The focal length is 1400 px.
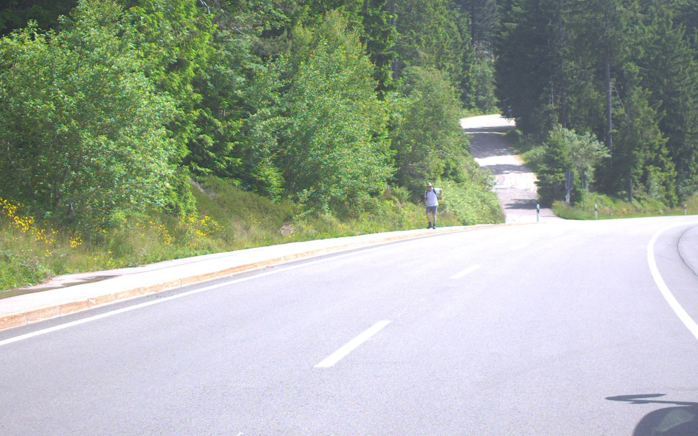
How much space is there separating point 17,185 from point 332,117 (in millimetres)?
20493

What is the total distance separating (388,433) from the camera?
867 cm

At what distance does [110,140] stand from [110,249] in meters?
2.19

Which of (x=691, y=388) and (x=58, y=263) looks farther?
(x=58, y=263)

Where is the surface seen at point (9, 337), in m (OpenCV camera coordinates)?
(-3.42, 1.19, 14.05)

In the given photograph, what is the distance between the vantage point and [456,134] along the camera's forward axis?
66.5 metres

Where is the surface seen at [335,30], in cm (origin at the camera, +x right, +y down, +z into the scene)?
(-52, -700, 5252)

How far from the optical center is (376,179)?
50.0m

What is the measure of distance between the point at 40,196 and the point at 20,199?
2446mm

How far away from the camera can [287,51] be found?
48067 mm

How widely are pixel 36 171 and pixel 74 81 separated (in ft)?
6.07

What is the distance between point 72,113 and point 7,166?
1.61 metres

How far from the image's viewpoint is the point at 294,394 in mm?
10205

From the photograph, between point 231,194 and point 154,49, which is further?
point 231,194

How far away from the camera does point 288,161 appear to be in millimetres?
50175

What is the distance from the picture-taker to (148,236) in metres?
27.2

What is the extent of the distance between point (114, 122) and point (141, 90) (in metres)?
0.81

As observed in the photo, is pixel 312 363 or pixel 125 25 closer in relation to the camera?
pixel 312 363

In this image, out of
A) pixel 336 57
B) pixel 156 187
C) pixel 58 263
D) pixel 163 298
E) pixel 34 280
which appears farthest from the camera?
pixel 336 57

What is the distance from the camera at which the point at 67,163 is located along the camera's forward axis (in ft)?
88.0

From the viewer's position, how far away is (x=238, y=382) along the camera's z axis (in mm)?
10845

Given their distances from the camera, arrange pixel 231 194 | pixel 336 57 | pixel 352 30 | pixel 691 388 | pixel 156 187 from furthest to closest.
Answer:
pixel 352 30 > pixel 336 57 > pixel 231 194 > pixel 156 187 > pixel 691 388

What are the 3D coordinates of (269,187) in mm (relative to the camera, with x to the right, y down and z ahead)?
(-2519, -971, 44088)
